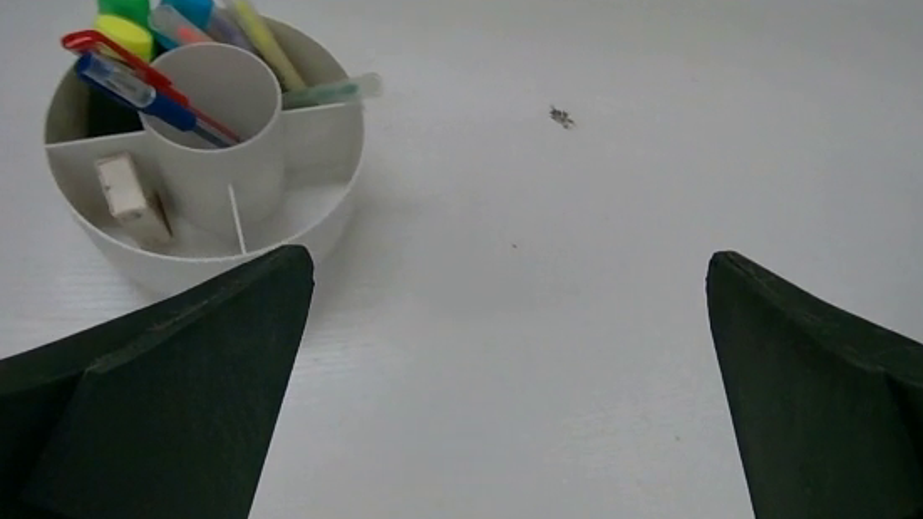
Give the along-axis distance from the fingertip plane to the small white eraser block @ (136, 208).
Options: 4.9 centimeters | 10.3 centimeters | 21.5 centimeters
10.3 centimeters
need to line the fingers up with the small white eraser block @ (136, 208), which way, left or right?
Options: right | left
left
